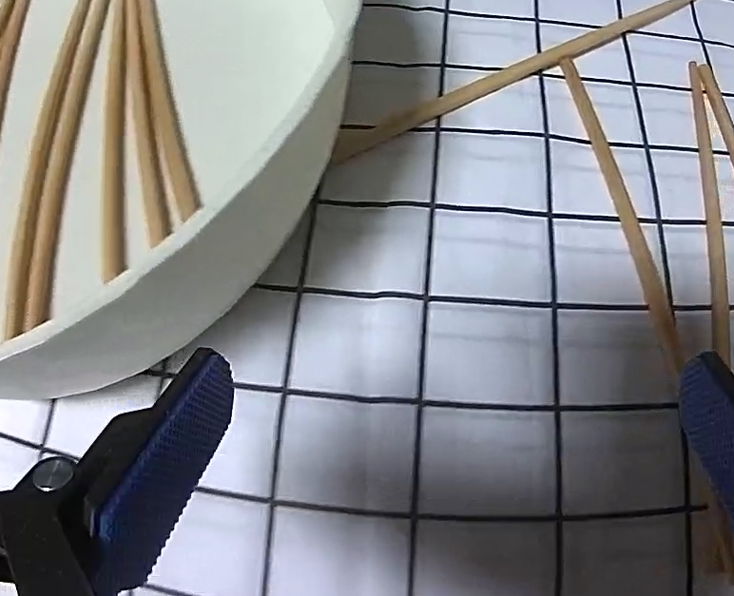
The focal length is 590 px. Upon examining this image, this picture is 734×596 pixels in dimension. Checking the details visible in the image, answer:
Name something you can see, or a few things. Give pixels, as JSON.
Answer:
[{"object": "cream oval dish", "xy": [305, 91]}]

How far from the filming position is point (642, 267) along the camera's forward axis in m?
0.209

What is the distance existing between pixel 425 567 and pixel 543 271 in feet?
0.381

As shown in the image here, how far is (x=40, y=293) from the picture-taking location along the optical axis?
0.651 feet

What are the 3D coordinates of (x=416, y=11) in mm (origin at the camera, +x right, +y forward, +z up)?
(23, 269, 144)

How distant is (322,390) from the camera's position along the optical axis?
201 millimetres

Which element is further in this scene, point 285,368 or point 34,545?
point 285,368

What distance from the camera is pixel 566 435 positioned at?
18.9 centimetres

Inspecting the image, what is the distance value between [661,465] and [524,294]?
0.268 feet

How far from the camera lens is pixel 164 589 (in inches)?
6.87

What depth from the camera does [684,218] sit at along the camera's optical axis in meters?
0.216

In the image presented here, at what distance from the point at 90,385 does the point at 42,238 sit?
0.228 feet

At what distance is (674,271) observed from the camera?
0.209 meters

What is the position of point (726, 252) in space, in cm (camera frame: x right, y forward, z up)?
(14.8, 20.9, 1.4)

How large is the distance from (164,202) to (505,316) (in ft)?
0.437

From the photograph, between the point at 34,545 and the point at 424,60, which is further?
the point at 424,60

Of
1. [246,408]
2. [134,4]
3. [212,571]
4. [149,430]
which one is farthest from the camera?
[134,4]

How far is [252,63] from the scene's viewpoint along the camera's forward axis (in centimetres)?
23.6
